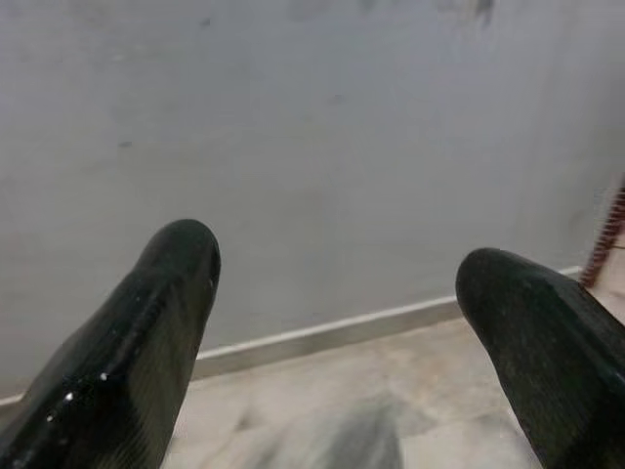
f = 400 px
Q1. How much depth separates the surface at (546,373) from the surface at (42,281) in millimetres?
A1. The front-to-back separation from the surface at (546,373) back to the surface at (42,281) is 778 mm.

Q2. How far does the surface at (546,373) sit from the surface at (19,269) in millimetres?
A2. Measured point to point, the surface at (19,269) and the surface at (546,373) are 1004 mm apart.

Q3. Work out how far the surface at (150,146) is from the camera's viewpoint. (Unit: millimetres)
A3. The picture puts the surface at (150,146) at a depth of 785 mm.

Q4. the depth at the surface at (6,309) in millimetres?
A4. Looking through the camera, the surface at (6,309) is about 856 mm away.

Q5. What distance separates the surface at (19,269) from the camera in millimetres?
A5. The camera depth at the surface at (19,269) is 824 mm.

